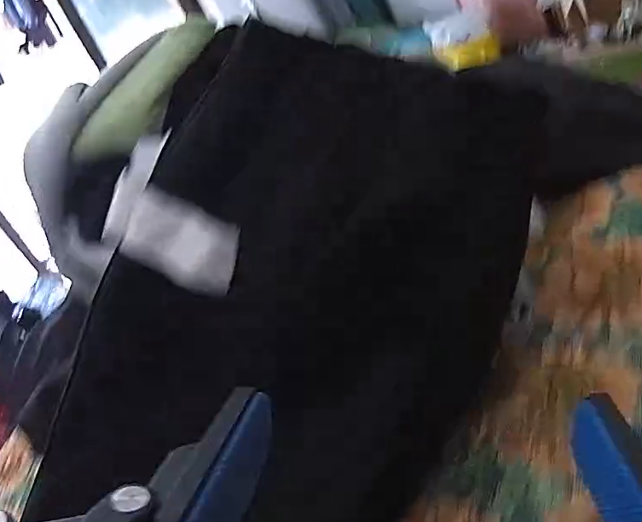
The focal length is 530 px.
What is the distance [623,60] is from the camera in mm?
1462

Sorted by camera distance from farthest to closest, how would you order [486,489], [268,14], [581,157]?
[268,14] > [581,157] > [486,489]

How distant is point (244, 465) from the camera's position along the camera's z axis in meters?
0.097

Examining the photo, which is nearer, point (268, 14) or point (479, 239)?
point (479, 239)

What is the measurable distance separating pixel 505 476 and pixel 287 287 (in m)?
0.127

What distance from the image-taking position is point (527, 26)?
1.975 metres

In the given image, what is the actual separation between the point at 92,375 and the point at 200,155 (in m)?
0.111

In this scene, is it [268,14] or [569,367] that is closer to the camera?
[569,367]

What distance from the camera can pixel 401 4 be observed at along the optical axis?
2558 mm

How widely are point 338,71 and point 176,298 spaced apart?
0.126 meters

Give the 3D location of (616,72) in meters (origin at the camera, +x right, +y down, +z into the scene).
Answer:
(0.991, -0.659, 1.510)

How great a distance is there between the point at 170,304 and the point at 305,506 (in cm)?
10.3

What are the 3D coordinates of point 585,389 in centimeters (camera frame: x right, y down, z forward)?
(12.3, 6.2, 22.1)

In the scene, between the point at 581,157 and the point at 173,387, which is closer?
the point at 173,387

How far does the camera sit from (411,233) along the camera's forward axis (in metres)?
0.220

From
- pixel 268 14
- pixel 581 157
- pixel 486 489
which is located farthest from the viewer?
pixel 268 14

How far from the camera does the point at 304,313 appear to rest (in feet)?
0.716

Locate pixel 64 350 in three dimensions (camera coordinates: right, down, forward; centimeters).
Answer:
(-21.2, 7.2, 38.8)

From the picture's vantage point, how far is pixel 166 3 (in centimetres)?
236.8

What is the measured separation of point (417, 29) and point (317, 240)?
2.552 metres

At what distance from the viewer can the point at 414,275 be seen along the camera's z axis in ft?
0.729

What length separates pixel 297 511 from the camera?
19.8cm

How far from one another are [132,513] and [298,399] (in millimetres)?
148
